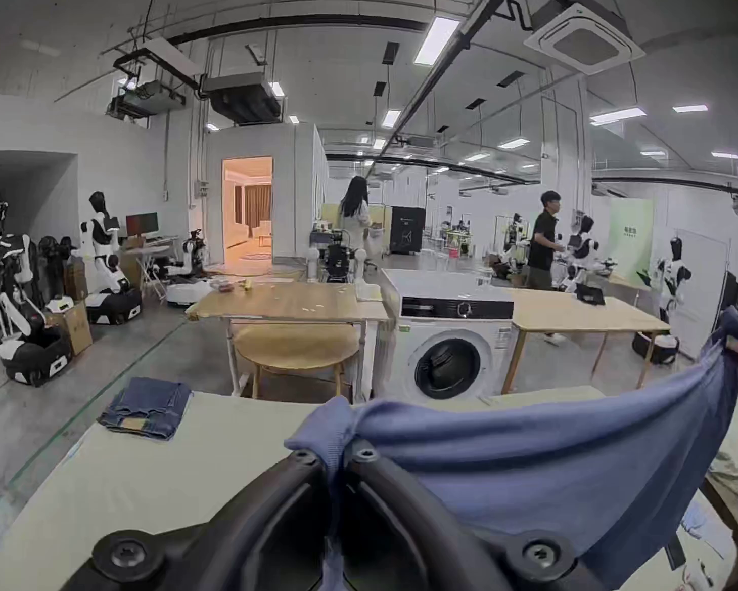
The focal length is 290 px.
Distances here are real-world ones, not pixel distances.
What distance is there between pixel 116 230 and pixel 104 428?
3.07m

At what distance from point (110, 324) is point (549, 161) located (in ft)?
27.74

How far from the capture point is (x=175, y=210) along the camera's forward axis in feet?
15.13

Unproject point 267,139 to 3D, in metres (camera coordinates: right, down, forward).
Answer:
(-2.013, -3.285, 5.198)

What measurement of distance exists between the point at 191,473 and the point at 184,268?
3.13m

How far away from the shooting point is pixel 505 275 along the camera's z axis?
6074 millimetres

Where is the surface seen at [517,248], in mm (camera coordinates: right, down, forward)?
(3422, -1095, 6080)

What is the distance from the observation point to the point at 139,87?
2.87 metres

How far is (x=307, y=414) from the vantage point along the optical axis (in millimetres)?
848

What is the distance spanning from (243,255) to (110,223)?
4216 millimetres

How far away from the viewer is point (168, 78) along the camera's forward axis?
11.202 ft

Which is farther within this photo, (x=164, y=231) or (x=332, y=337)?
(x=164, y=231)

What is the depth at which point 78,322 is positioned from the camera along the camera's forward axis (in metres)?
1.72

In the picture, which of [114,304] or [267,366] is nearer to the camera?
[267,366]

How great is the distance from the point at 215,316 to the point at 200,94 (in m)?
5.24

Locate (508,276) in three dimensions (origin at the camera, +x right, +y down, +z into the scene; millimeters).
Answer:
(3098, -450, 5973)

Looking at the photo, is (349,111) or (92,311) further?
(349,111)

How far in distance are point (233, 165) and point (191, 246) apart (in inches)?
154.02

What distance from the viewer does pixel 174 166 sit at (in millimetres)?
4396

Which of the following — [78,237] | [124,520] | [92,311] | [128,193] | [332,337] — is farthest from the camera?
[128,193]

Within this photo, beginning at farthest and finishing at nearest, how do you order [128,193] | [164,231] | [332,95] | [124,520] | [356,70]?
[332,95] → [356,70] → [164,231] → [128,193] → [124,520]

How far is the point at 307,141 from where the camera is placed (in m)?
5.39

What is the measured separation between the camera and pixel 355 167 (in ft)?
25.71
